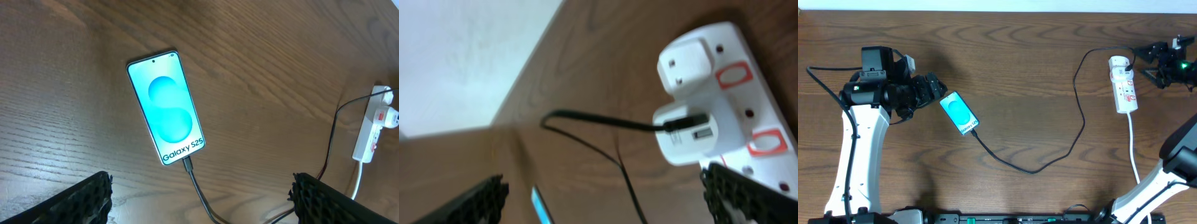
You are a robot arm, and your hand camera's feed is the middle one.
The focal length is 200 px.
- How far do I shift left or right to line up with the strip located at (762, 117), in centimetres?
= right: 12.0
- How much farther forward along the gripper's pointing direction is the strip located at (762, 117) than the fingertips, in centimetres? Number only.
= 5.9
